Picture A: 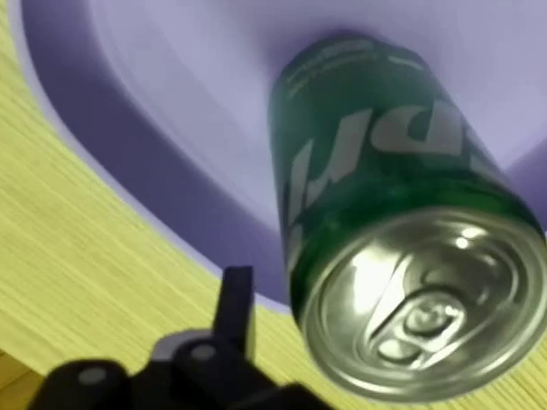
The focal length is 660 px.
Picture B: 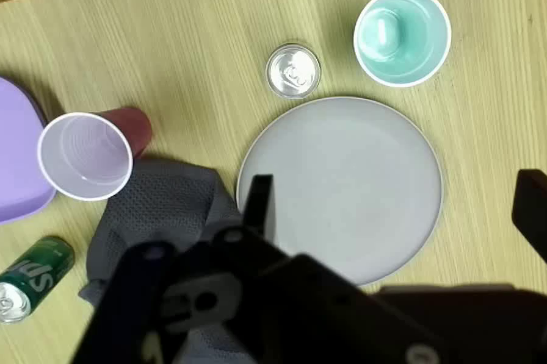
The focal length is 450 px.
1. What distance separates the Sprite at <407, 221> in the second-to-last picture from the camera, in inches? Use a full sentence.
The camera is separated from the Sprite at <407, 221> in the second-to-last picture by 5.0 inches.
